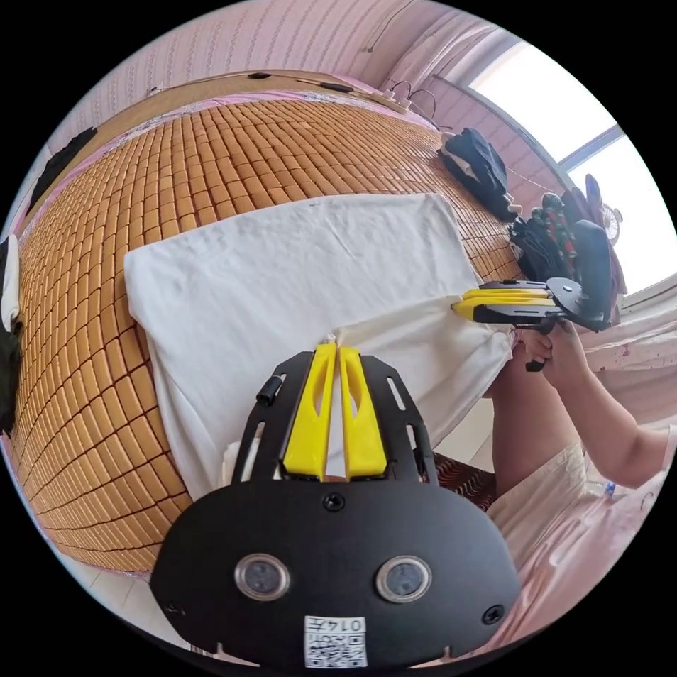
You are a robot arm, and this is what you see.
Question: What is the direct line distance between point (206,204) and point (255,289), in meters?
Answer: 0.156 meters.

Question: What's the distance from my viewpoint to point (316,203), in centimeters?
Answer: 23.7 centimeters.

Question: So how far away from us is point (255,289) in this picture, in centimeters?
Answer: 18.8 centimeters.

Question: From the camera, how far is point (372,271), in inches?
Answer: 9.2 inches.

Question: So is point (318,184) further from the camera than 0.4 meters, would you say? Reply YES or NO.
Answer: NO.

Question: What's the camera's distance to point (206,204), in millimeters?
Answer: 193 millimeters.

